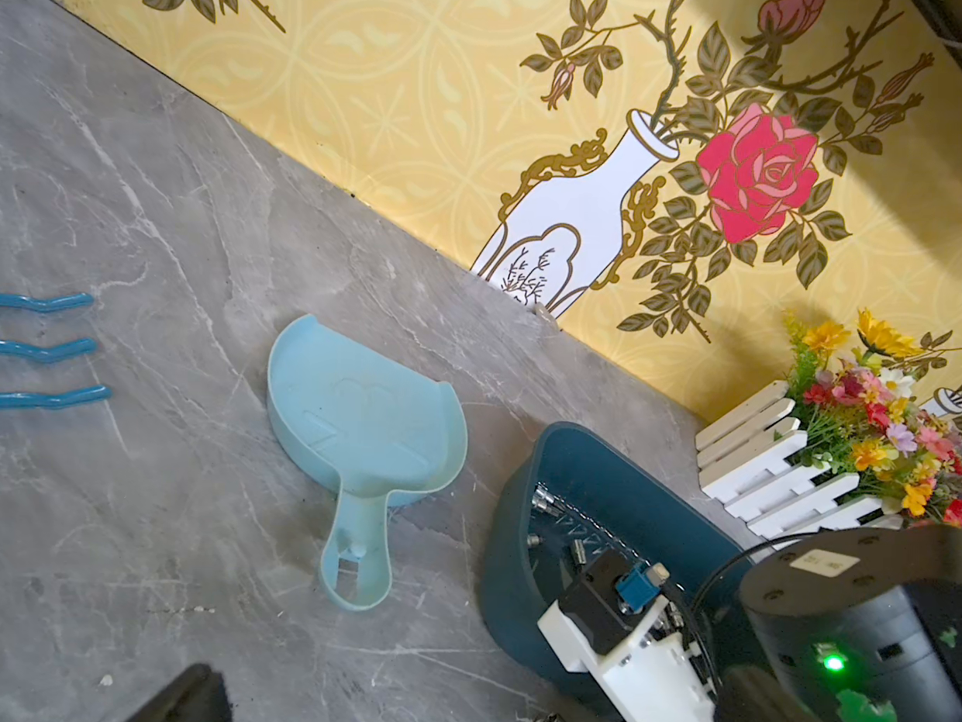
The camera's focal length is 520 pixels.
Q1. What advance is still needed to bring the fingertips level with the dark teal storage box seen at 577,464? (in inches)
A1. 11.0 in

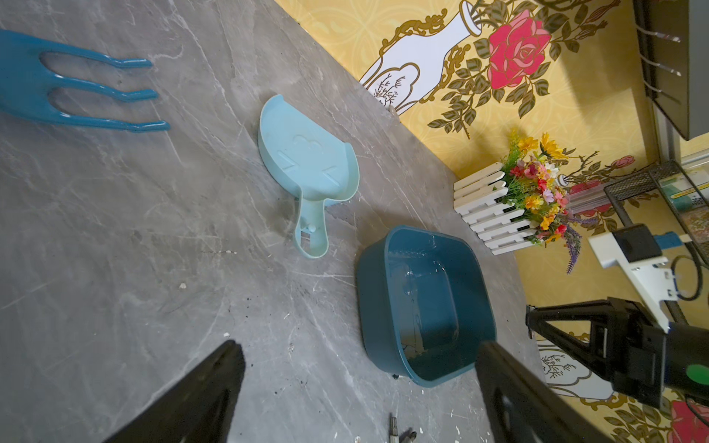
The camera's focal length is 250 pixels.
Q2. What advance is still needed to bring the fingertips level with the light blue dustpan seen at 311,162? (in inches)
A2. 10.4 in

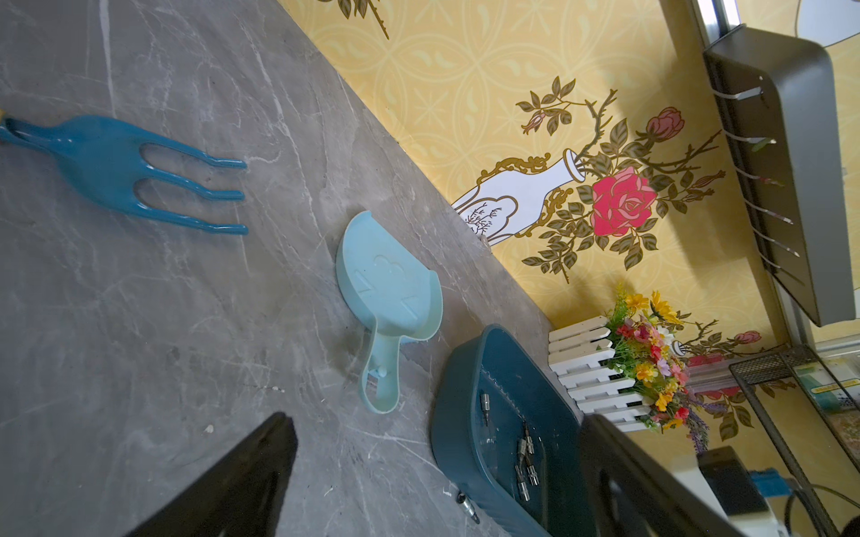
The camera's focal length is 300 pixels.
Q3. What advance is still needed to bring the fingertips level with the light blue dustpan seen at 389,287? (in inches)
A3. 9.2 in

